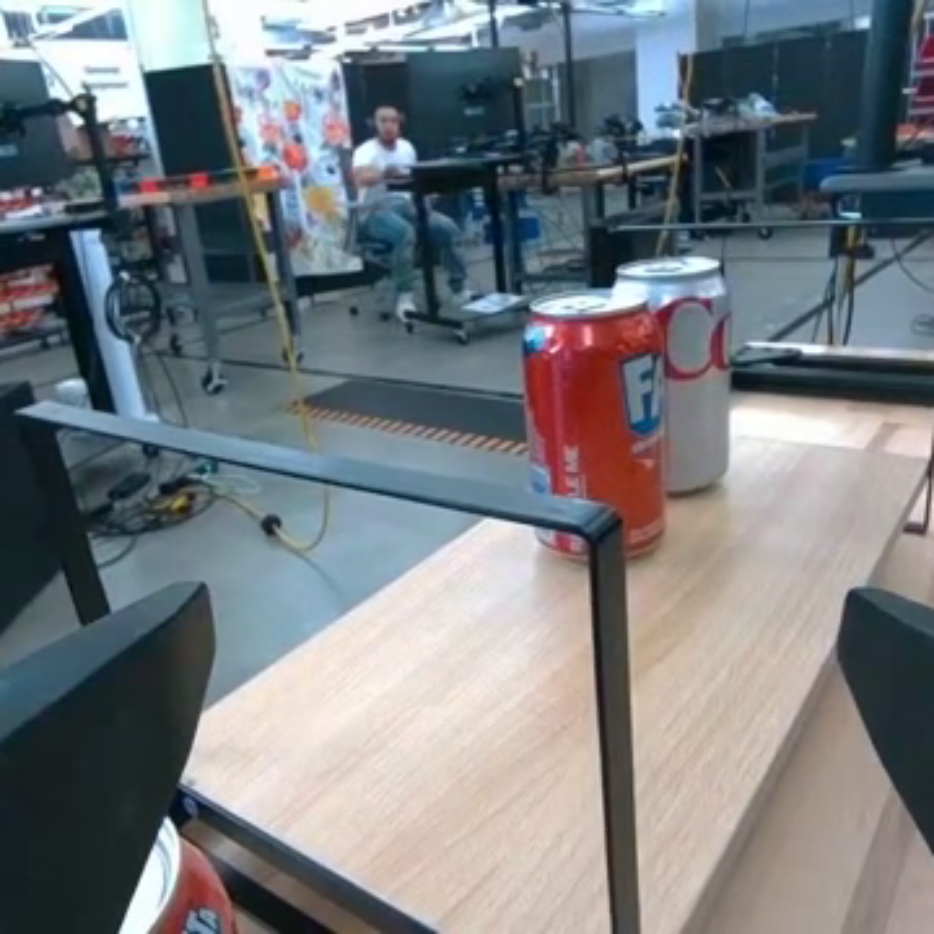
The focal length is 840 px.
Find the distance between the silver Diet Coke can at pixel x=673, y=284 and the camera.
43.5cm
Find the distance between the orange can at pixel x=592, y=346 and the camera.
37.4cm
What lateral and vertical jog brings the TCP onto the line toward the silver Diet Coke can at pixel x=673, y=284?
right by 10.2cm; up by 0.0cm
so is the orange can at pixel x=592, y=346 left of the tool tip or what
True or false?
false
